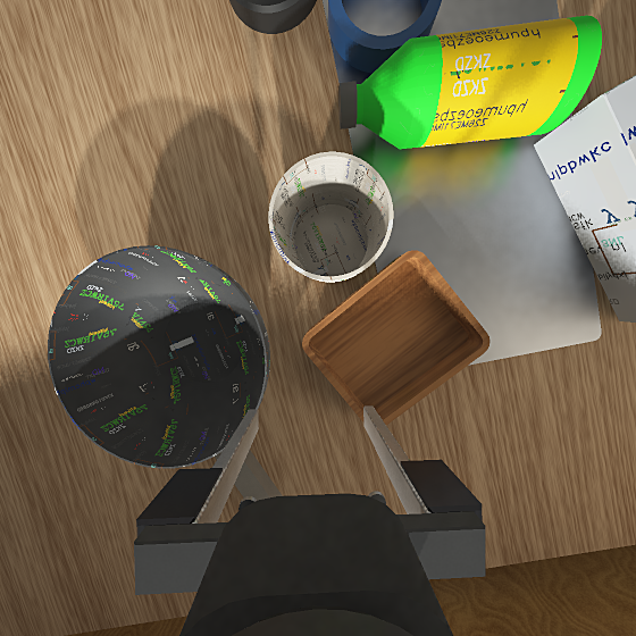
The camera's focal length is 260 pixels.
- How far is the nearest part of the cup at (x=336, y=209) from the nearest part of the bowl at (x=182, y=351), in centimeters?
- 4.1 cm
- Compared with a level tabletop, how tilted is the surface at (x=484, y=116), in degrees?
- 61 deg
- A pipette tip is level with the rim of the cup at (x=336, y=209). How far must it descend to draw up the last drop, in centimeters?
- 8.2 cm
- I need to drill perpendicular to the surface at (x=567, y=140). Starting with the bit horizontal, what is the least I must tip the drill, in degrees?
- 0 deg
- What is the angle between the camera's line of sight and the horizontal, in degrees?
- 84 deg
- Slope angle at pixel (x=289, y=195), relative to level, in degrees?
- 89 deg
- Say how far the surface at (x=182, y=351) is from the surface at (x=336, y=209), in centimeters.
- 22.0 cm
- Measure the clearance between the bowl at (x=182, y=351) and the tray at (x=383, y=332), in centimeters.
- 3.1 cm
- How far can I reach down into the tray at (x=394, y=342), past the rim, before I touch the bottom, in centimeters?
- 2.6 cm
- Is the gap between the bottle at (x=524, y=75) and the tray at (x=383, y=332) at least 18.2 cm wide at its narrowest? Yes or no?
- no
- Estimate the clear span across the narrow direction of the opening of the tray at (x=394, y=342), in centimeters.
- 10.3 cm
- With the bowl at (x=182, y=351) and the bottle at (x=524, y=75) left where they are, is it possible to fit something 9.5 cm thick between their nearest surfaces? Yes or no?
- yes
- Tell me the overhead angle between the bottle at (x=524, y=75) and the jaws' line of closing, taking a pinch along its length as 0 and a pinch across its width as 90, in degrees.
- 3 deg
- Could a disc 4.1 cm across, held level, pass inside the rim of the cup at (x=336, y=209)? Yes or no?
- yes
